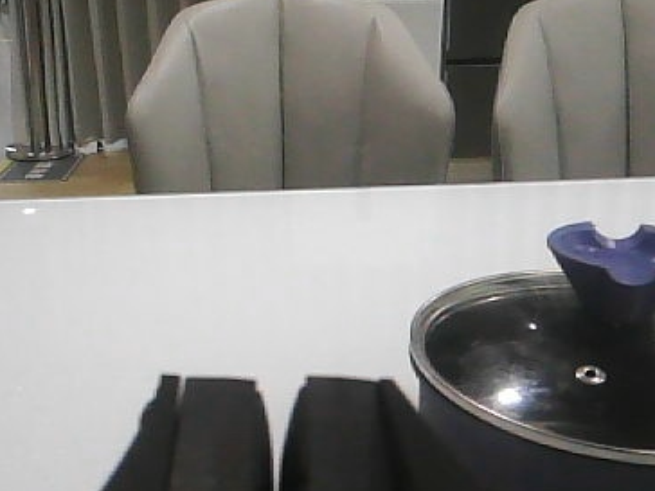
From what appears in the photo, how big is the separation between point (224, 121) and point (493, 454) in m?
1.011

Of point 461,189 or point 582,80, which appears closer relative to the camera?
point 461,189

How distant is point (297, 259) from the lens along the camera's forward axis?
0.737 m

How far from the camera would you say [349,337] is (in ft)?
1.968

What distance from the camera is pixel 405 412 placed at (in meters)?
0.101

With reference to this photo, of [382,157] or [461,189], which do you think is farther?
[382,157]

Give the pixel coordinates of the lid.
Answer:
(627, 369)

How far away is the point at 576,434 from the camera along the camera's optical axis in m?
0.327

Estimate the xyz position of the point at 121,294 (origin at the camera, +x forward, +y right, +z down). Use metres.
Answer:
(0.668, -0.157, 0.037)

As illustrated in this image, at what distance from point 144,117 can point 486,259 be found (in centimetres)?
63.7

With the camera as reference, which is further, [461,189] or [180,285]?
[461,189]

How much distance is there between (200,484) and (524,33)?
130.7cm

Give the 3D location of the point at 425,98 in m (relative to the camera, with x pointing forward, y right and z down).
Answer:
(1.266, 0.140, -0.211)

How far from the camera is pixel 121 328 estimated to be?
61.1 cm

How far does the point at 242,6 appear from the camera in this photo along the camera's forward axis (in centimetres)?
132.8

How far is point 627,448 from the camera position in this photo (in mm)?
319

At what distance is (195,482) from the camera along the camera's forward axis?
0.088 metres

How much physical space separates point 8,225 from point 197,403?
30.38 inches
